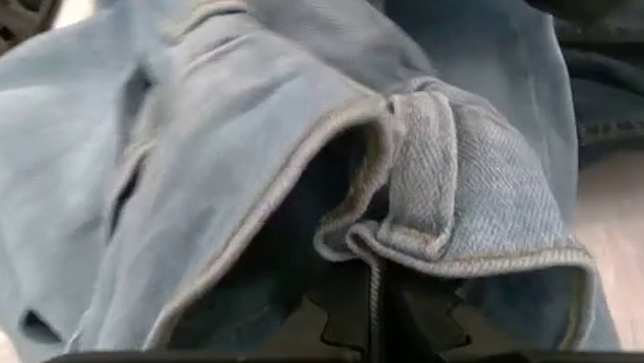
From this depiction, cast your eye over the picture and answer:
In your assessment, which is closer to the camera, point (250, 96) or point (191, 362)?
point (191, 362)

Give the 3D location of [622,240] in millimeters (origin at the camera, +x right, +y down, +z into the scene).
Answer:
(188, 37, 271)

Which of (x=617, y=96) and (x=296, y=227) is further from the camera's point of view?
(x=617, y=96)

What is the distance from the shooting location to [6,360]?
234 millimetres

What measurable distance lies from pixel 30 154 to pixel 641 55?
0.330 m

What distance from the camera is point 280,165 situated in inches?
3.55

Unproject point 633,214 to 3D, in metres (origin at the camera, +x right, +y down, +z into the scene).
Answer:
(0.201, 0.022, 0.279)

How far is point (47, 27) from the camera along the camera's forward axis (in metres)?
0.361

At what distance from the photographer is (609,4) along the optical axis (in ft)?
0.407

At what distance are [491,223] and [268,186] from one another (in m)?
0.047

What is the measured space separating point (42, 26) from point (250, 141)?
358 millimetres

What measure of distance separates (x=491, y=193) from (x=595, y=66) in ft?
0.690

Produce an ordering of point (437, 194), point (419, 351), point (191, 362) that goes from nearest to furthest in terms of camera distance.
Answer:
point (191, 362), point (419, 351), point (437, 194)

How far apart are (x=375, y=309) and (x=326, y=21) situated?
0.088m

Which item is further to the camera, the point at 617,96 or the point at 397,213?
the point at 617,96

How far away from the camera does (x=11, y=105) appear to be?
0.692ft

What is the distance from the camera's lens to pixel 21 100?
212 mm

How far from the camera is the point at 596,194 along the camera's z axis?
287 millimetres

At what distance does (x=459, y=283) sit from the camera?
3.55 inches

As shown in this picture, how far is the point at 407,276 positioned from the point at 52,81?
21.3 cm

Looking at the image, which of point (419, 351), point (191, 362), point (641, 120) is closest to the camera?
point (191, 362)

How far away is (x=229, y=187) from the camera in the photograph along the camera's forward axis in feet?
0.314

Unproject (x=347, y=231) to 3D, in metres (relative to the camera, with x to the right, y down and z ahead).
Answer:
(0.006, 0.011, 0.097)
